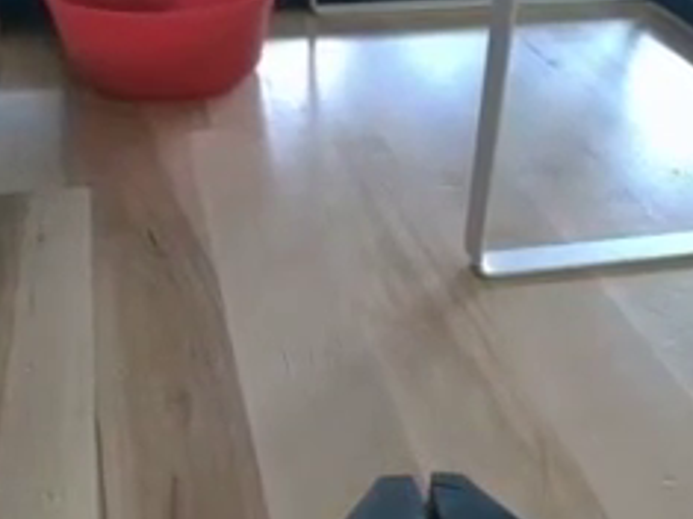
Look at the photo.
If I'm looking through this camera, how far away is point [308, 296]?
About 34.2 centimeters.
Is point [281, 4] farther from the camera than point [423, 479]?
Yes.
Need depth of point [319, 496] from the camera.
About 25.7 centimeters.
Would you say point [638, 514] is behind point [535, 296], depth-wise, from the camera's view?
No.
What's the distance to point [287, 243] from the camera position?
About 37.3 centimeters.
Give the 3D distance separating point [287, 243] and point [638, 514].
About 17.2 centimeters.
